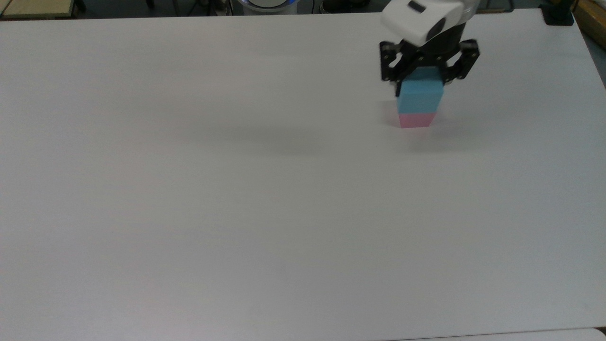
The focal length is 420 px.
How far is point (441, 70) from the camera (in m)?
0.623
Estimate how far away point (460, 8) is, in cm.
49.0
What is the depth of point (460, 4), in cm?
48.6
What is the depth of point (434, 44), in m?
0.553
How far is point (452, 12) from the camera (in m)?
0.489
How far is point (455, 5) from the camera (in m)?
0.483
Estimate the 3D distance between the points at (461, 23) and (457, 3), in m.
0.057
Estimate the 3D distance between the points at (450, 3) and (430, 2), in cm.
2.2
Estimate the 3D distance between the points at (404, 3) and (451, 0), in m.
0.053
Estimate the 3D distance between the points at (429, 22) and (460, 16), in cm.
5.4
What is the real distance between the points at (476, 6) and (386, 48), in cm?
13.3
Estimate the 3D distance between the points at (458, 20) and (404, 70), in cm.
13.0
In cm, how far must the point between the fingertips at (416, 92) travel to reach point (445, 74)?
6.5
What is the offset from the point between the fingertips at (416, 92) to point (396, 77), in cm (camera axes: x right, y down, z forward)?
-4.3, -1.4, -4.7
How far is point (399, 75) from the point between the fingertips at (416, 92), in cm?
6.7
